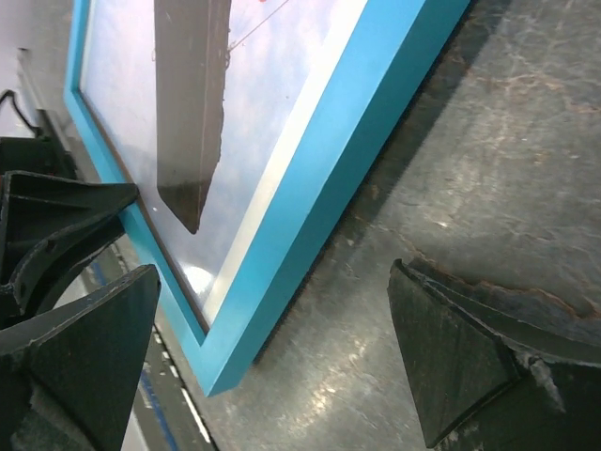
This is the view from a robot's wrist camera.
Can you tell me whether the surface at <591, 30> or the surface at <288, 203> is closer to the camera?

The surface at <591, 30>.

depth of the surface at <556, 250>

0.117 m.

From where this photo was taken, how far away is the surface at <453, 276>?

0.140 m.

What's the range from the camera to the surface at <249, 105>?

0.197 m.

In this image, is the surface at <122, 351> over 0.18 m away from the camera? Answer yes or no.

No.

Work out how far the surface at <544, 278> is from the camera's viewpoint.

0.120 m.

